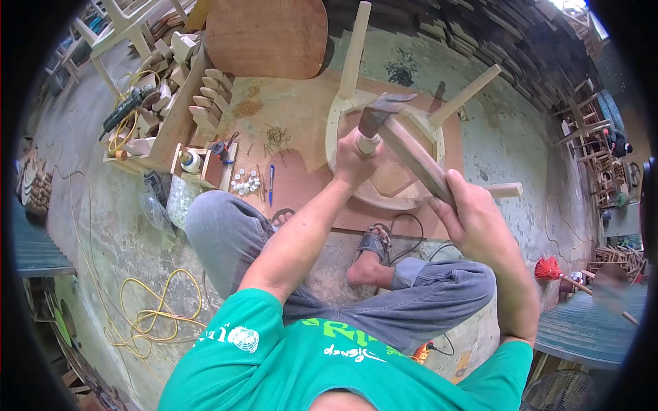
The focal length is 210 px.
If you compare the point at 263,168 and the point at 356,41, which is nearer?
the point at 356,41

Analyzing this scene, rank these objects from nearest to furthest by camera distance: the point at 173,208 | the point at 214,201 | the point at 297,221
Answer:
1. the point at 214,201
2. the point at 297,221
3. the point at 173,208

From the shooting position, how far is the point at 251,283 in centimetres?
27.1

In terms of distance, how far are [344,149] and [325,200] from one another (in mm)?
94

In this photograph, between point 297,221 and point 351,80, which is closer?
point 297,221

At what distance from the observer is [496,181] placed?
3.147 ft

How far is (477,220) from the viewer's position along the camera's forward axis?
0.20 metres

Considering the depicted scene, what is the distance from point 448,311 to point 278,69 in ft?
3.31

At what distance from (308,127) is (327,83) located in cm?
24.8

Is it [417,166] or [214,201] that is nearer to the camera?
[417,166]

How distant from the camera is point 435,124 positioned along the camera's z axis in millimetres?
824

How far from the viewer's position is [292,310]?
0.41 metres

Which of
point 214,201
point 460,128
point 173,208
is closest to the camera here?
point 214,201

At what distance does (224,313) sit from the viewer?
8.33 inches

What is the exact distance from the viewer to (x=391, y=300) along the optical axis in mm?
462

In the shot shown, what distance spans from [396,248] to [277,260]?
58.5 cm

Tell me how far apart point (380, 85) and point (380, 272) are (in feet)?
2.68

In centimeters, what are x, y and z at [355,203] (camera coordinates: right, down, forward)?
(7.3, -2.9, 77.4)

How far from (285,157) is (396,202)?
1.452 feet

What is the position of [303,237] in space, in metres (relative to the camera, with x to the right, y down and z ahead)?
(-0.050, 0.041, 0.322)

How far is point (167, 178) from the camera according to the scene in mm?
602

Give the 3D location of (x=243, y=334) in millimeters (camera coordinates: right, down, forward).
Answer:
(-101, 135, 186)

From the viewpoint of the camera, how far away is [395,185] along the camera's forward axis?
783mm
